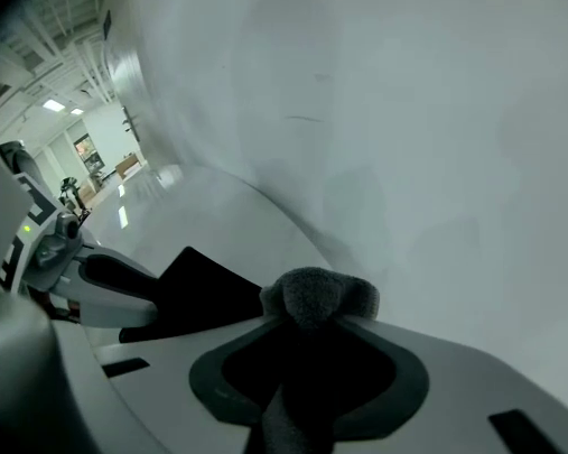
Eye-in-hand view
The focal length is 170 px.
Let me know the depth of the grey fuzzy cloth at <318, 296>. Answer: 9.5 cm.
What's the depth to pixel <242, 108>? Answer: 26.3 cm.
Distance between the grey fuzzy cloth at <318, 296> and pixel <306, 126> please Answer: 20.4 cm.
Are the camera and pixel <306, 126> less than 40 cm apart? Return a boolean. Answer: True
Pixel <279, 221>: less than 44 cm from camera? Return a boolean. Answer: True
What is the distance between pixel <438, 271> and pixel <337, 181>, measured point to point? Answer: 19.0 cm.
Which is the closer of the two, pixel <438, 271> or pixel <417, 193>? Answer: Pixel <417, 193>.
